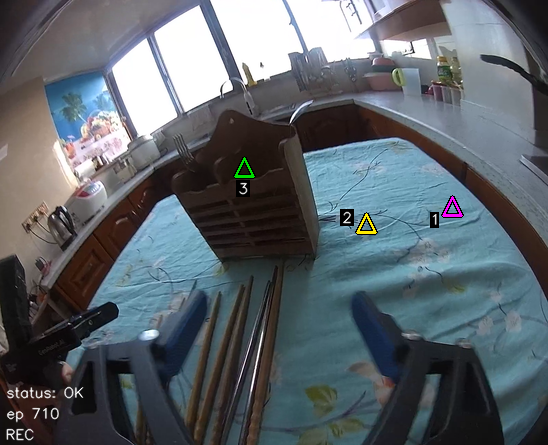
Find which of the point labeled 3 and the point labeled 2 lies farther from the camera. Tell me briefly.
The point labeled 2 lies farther out.

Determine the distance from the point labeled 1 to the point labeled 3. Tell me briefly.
Roughly 29.3 cm.

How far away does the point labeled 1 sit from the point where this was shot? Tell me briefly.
Maybe 22.7 cm.

